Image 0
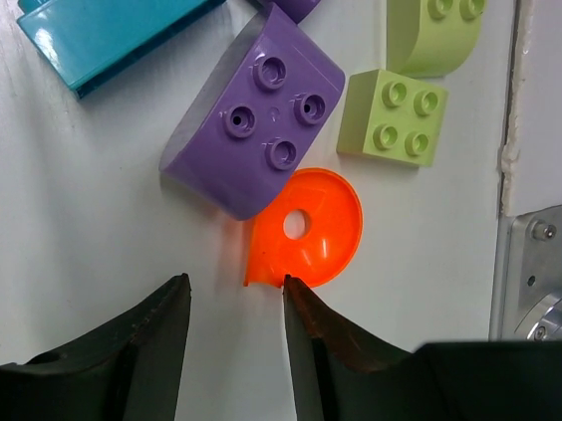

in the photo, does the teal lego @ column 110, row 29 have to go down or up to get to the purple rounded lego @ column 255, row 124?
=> down
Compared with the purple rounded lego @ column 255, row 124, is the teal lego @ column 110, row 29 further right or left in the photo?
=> left
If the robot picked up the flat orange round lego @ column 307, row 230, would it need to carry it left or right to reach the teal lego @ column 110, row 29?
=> left
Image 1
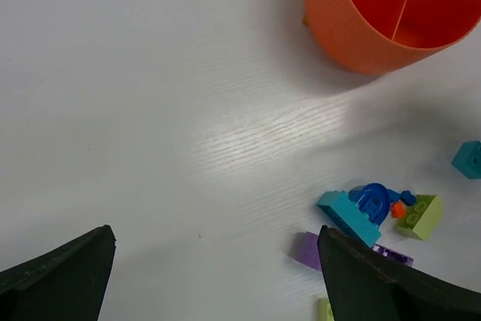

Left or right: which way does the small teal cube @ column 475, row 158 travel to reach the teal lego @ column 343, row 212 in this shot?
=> left
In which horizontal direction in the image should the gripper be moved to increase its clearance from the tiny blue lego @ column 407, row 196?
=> left
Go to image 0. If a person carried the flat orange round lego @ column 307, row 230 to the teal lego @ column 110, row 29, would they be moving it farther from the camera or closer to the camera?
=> closer
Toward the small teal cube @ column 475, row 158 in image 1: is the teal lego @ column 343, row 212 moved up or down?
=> up
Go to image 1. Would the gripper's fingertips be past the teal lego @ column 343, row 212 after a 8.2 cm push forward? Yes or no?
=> No
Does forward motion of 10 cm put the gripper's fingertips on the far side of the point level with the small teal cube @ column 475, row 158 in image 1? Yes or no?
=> No
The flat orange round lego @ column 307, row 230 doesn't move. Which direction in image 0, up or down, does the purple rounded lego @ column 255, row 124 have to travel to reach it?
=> down
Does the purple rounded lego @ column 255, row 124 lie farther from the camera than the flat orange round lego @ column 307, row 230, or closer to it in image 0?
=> closer
